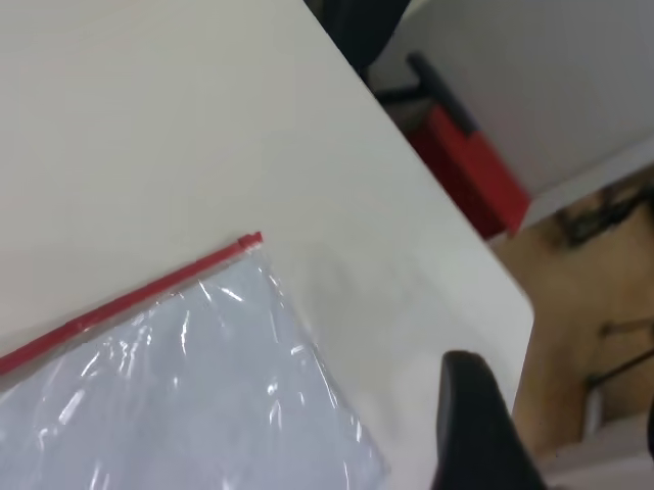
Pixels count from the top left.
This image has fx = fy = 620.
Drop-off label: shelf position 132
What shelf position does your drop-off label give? Shelf position 132
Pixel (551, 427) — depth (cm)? 218 centimetres.
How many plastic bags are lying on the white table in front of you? Just one.
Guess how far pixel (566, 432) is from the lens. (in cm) 224 centimetres.
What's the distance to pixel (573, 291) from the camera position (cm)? 291 centimetres.
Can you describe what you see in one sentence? A clear plastic bag with a red strip along its top edge lies on a white table, with a dark gripper finger at the lower right and a blurry floor and a red object beyond the table.
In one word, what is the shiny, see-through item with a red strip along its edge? Bag
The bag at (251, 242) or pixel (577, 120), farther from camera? Pixel (577, 120).
